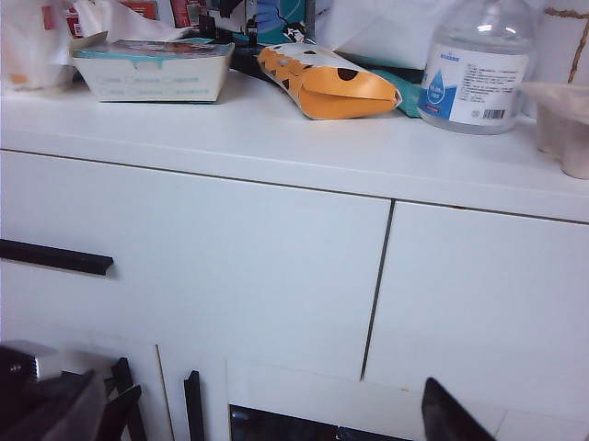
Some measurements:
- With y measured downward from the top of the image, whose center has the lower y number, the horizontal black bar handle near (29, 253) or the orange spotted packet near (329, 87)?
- the orange spotted packet
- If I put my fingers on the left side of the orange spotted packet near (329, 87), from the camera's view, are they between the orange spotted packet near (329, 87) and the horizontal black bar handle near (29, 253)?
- yes
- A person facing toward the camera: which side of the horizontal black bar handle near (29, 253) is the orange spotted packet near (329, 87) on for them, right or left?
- left
